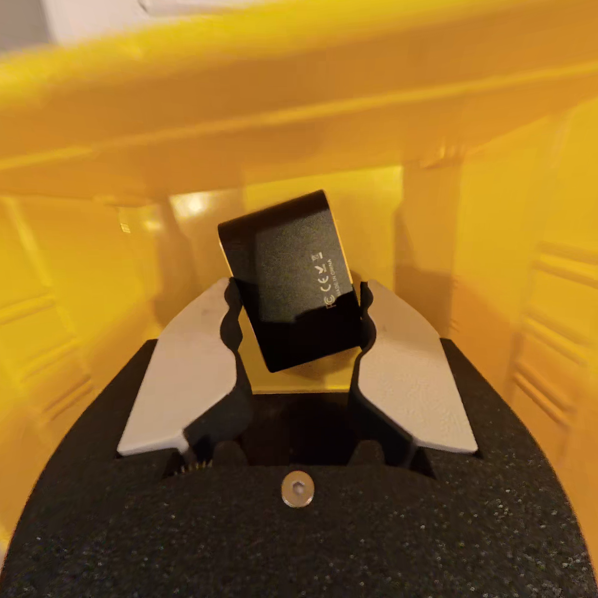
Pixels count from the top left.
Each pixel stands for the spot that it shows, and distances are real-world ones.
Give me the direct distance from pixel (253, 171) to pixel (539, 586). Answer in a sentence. The real-world distance between pixel (253, 171) and pixel (539, 586) is approximately 0.135 m.
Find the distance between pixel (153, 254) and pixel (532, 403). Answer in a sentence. The 3D distance between pixel (153, 254) and pixel (532, 403) comes to 0.196 m.
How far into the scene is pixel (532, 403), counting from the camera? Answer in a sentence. The camera sees pixel (532, 403) at a depth of 0.101 m.
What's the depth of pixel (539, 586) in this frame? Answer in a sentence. From where the picture was taken, pixel (539, 586) is about 0.039 m away.
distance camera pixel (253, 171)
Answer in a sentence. Pixel (253, 171) has a depth from the camera of 0.117 m.
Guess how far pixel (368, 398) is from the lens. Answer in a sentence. The camera sees pixel (368, 398) at a depth of 0.070 m.
